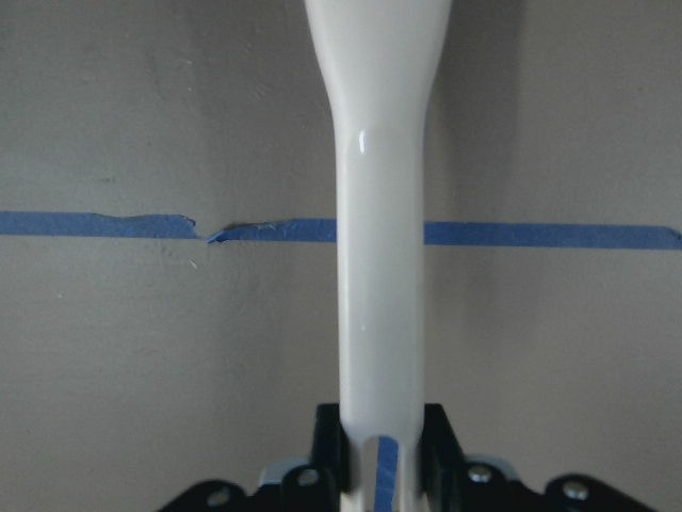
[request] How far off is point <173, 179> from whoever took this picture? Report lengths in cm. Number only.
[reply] 18.8
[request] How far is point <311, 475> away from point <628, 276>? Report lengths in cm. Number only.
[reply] 15.6
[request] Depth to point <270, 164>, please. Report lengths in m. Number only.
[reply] 0.185
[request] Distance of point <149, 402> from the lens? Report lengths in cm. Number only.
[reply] 23.1
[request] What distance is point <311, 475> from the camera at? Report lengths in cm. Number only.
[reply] 11.3
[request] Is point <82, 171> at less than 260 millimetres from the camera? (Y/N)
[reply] Y
